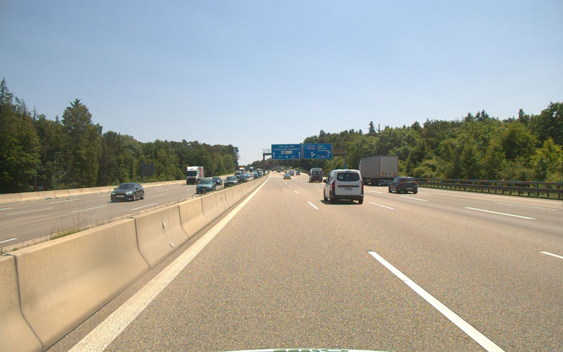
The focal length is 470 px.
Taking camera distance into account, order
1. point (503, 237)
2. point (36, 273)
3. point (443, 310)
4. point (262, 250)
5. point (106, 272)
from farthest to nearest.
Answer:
point (503, 237) > point (262, 250) > point (106, 272) > point (443, 310) > point (36, 273)

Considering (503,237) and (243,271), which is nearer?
(243,271)

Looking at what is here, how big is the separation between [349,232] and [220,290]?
692 cm

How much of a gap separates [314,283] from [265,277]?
2.58 feet

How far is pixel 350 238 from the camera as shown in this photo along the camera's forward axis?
11.6m

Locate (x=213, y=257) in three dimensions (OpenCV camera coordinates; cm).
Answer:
(-135, 150, 879)

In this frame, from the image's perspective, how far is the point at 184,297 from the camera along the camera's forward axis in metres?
5.83

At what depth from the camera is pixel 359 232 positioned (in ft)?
42.0

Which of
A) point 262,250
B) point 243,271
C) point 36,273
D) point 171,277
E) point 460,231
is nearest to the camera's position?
point 36,273

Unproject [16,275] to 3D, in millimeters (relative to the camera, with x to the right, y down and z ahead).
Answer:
(-2253, 815, 3962)

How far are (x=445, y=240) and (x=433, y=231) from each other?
7.45 feet

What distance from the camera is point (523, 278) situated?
711cm

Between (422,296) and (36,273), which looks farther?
(422,296)

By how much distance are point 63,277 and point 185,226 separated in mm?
6536

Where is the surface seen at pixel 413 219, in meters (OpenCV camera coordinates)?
(4.43, 1.54, 16.51)

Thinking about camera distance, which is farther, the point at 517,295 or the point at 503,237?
the point at 503,237

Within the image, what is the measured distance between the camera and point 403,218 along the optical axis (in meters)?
16.8

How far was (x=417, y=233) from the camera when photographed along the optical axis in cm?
1259

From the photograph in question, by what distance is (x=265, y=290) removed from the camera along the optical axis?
6293 mm

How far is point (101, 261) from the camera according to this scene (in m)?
5.87

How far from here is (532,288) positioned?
6462 millimetres

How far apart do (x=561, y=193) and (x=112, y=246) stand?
33.4 metres

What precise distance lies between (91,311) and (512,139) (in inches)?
2354
